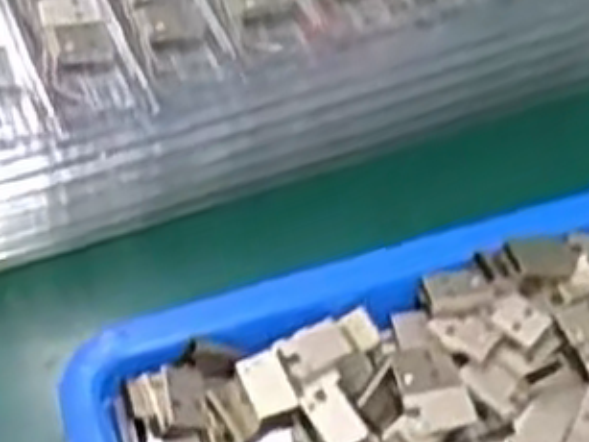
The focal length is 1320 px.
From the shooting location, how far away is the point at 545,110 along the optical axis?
1.462ft

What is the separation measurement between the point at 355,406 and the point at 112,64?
0.394 ft

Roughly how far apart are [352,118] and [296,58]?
3.2 centimetres

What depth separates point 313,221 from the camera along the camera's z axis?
43.5 cm

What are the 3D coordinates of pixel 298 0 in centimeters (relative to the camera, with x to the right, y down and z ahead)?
(0.1, -6.6, 39.7)

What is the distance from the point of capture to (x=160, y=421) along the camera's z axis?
0.35 m

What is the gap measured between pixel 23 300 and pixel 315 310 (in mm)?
93

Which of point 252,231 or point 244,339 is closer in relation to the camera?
point 244,339

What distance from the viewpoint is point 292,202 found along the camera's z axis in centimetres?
42.6

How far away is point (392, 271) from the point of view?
1.231ft

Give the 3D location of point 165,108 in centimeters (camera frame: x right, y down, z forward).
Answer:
(-3.7, -3.2, 37.8)

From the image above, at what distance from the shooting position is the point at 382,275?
1.229ft

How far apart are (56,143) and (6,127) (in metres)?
0.01

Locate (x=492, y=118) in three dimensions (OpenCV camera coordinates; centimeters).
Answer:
(6.4, -3.4, 43.8)

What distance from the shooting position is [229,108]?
1.267ft

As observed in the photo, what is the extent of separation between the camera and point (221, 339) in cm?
36.3

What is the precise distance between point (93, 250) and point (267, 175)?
59 mm

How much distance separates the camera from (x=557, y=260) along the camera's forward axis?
381 millimetres

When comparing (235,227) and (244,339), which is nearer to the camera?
(244,339)

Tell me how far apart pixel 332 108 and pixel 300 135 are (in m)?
0.01

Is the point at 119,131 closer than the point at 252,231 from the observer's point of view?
Yes
